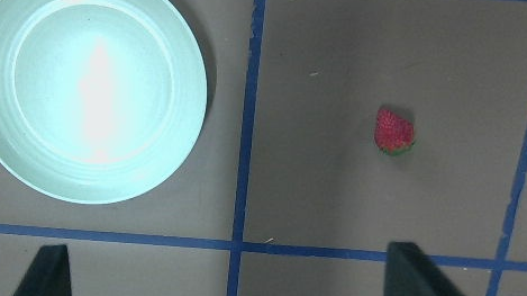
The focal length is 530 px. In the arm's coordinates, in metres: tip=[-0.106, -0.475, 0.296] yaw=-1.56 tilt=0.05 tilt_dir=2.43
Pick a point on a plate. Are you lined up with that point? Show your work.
Plate: pixel (88, 82)
Where the gripper would land: (221, 87)
Gap right in the picture ≈ -0.112 m
Gap up in the picture ≈ 0.006 m
Picture right, in the arm's axes = (cos(yaw), sin(yaw)) = (cos(-1.56), sin(-1.56)) = (0.011, -1.000)
Picture up, in the arm's axes = (-sin(yaw), cos(yaw)) = (1.000, 0.011)
Move = gap right × picture right + gap up × picture up = -0.112 × (0.011, -1.000) + 0.006 × (1.000, 0.011) = (0.005, 0.112) m
New position = tip + move = (-0.106, -0.475) + (0.005, 0.112) = (-0.101, -0.363) m
Distance to move = √(0.005² + 0.112²) = 0.112 m
Lined up (within 0.02 m)? 0.112 ≥ 0.02, so no
